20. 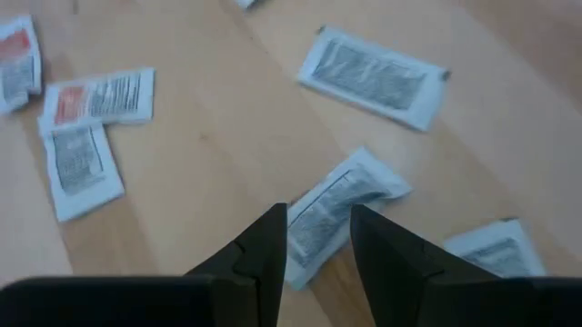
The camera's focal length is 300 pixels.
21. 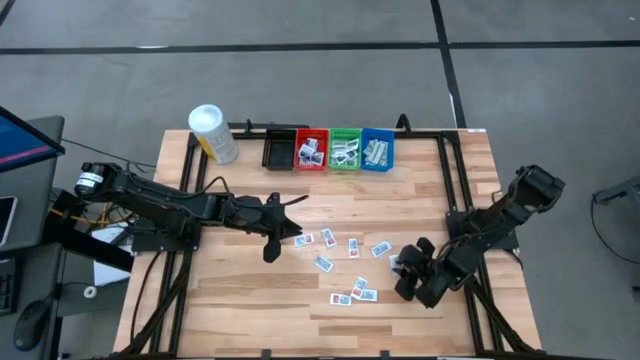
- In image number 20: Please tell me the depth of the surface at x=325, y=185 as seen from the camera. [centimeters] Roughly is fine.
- 13 cm
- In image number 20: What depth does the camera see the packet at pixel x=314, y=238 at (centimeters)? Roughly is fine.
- 12 cm
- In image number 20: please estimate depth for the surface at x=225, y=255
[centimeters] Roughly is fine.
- 7 cm
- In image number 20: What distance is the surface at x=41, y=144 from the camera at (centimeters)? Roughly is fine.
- 16 cm
